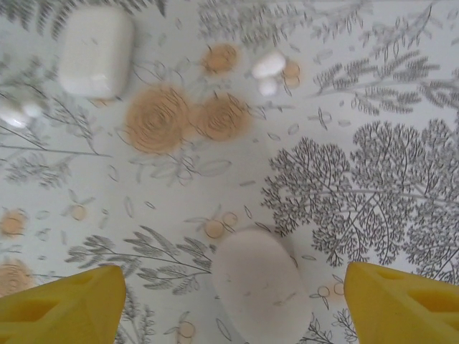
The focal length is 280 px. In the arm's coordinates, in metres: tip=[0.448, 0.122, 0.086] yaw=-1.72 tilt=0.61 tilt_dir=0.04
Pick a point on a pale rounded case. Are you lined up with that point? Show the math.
Pale rounded case: pixel (261, 287)
Spot straight below the gripper: (246, 258)
Gap right in the image ≈ 0.007 m
Gap up in the image ≈ -0.013 m
Image right, in the arm's axes = (cos(yaw), sin(yaw)) = (cos(-1.72), sin(-1.72)) = (-0.149, -0.989)
Image up, in the arm's axes = (-sin(yaw), cos(yaw)) = (0.989, -0.149)
Move = gap right * image right + gap up * image up = 0.007 * (-0.149, -0.989) + (-0.013) * (0.989, -0.149) = (-0.014, -0.005) m
New position = tip + move = (0.448, 0.122) + (-0.014, -0.005) = (0.434, 0.117) m
Length of the move = sqrt((-0.014)^2 + (-0.005)^2) = 0.015 m
Lined up (within 0.02 m)? 0.015 < 0.02, so yes
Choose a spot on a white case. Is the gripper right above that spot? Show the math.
White case: pixel (95, 51)
Spot straight below the gripper: (246, 258)
Gap right in the image ≈ -0.088 m
Gap up in the image ≈ 0.120 m
Image right, in the arm's axes = (cos(yaw), sin(yaw)) = (cos(-1.72), sin(-1.72)) = (-0.149, -0.989)
Image up, in the arm's axes = (-sin(yaw), cos(yaw)) = (0.989, -0.149)
Move = gap right * image right + gap up * image up = -0.088 * (-0.149, -0.989) + 0.120 * (0.989, -0.149) = (0.132, 0.069) m
New position = tip + move = (0.448, 0.122) + (0.132, 0.069) = (0.580, 0.191) m
Length of the move = sqrt(0.132^2 + 0.069^2) = 0.149 m
Lined up (within 0.02 m)? 0.149 >= 0.02, so no
